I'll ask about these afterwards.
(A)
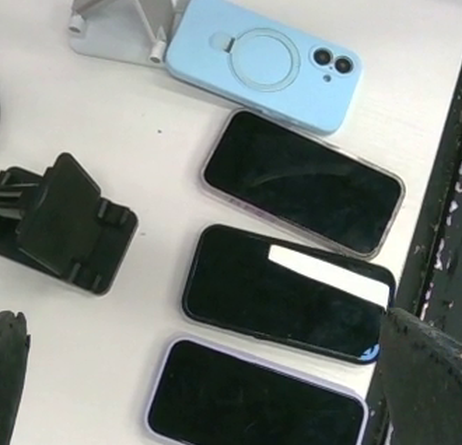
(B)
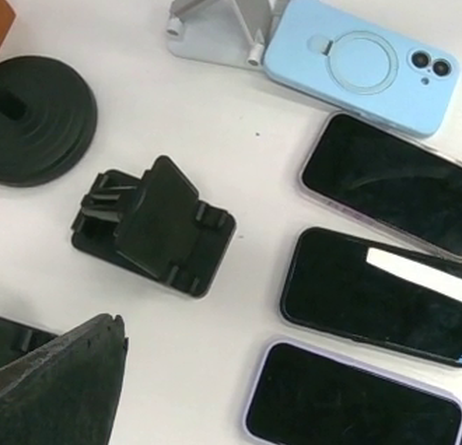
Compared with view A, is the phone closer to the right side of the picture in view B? yes
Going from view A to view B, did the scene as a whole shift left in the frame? no
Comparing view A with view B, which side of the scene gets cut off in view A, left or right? left
